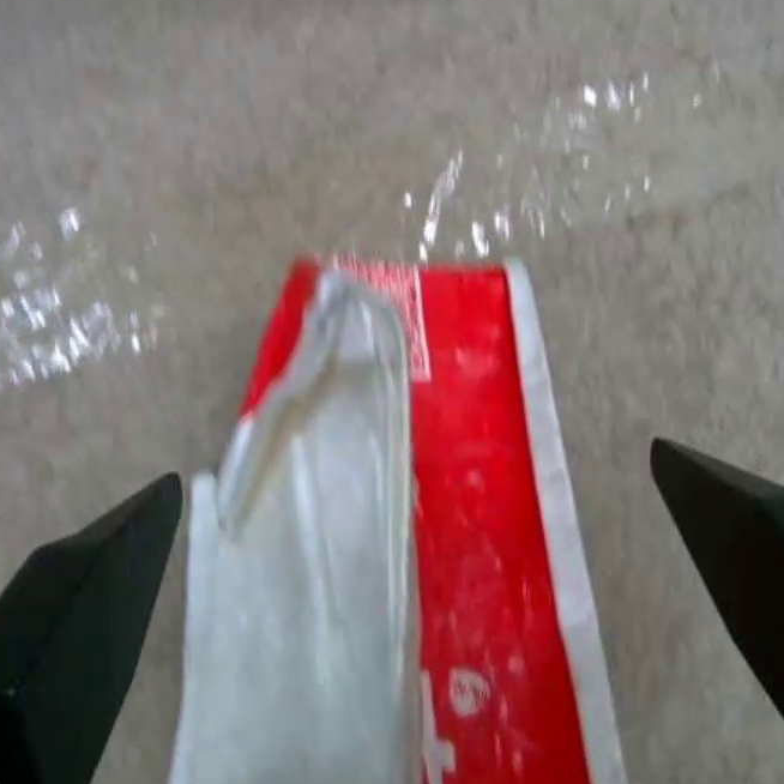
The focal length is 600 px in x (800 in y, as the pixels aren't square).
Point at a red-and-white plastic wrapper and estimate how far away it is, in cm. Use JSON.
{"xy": [450, 715], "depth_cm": 13.4}
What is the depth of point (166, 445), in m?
0.151
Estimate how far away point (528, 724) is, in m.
0.133
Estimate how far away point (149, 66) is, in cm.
19.1
